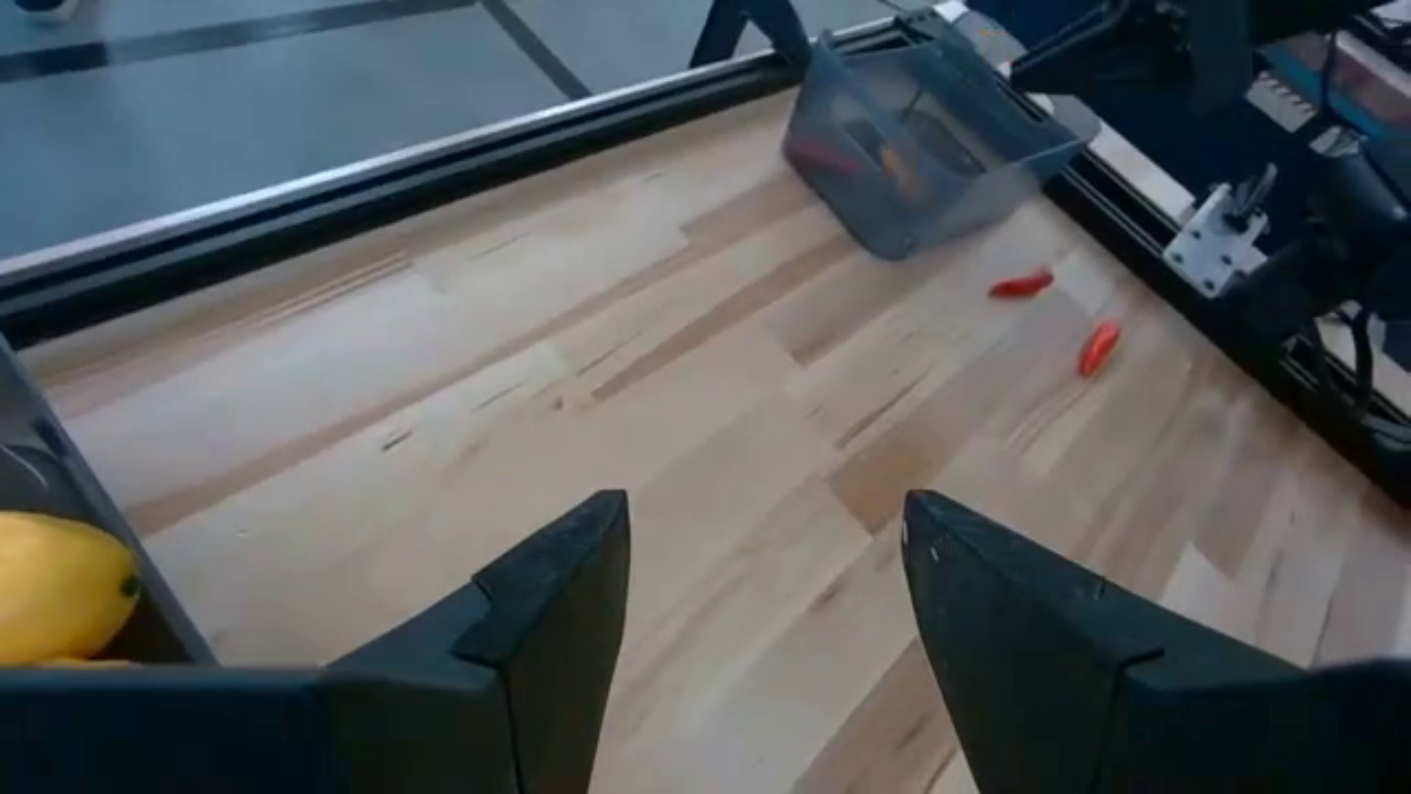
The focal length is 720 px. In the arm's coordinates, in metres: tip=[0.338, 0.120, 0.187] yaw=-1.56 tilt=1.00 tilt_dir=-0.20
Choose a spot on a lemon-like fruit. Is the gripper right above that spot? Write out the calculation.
Lemon-like fruit: pixel (71, 585)
Spot straight below the gripper: (573, 751)
Offset right in the picture: about -0.156 m
Offset up in the picture: about 0.028 m
Picture right, in the arm's axes = (cos(yaw), sin(yaw)) = (cos(-1.56), sin(-1.56)) = (0.011, -1.000)
Picture up, in the arm's axes = (-sin(yaw), cos(yaw)) = (1.000, 0.011)
Move = offset right * picture right + offset up * picture up = -0.156 * (0.011, -1.000) + 0.028 * (1.000, 0.011) = (0.026, 0.156) m
New position = tip + move = (0.338, 0.120) + (0.026, 0.156) = (0.364, 0.276) m
Length of the move = sqrt(0.026^2 + 0.156^2) = 0.158 m
Lined up (within 0.02 m)? 0.158 >= 0.02, so no
